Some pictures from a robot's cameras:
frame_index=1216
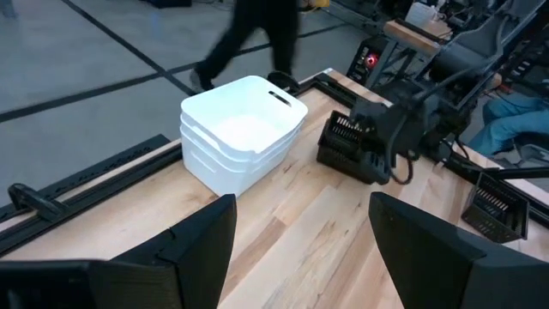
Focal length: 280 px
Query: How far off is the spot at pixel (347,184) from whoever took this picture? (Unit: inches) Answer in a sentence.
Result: The spot at pixel (347,184) sits about 22.9 inches away.
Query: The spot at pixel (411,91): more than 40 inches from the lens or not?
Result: no
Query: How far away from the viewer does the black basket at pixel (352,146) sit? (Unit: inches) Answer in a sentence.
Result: The depth is 22.2 inches.
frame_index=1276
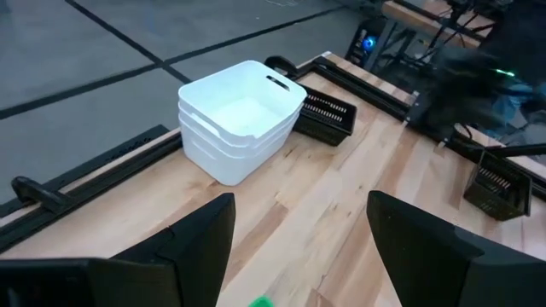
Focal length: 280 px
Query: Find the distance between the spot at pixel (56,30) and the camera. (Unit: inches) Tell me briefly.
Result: Estimated at 85.7 inches.
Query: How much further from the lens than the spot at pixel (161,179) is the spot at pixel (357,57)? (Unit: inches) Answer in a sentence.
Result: Depth difference is 91.6 inches.
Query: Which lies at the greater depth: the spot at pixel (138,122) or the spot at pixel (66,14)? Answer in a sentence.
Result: The spot at pixel (66,14) is further away.
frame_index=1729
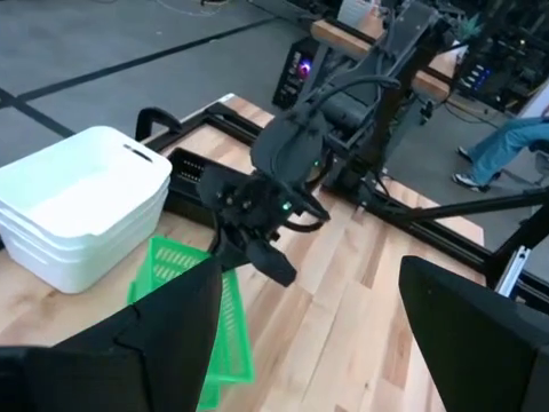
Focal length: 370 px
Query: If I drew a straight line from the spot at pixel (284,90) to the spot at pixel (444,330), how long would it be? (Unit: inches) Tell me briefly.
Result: About 119.5 inches apart.
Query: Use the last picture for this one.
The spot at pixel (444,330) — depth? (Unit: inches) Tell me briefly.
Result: Roughly 3.2 inches from the viewpoint.
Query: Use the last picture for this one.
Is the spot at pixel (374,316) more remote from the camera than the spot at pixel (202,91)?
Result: no
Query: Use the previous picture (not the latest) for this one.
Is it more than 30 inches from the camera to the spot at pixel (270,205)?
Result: no
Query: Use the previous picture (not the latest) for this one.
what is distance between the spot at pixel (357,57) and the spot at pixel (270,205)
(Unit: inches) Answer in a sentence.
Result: I get 105.4 inches.
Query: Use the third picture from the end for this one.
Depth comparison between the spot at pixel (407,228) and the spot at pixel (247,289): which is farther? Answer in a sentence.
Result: My answer is the spot at pixel (247,289).
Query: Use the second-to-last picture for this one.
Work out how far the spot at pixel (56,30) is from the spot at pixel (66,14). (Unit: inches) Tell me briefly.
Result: Approximately 11.9 inches.
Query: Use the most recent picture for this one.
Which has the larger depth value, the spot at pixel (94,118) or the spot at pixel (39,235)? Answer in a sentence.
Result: The more distant is the spot at pixel (94,118).
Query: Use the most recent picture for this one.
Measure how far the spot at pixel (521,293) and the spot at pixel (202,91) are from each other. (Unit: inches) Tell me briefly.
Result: About 98.6 inches.
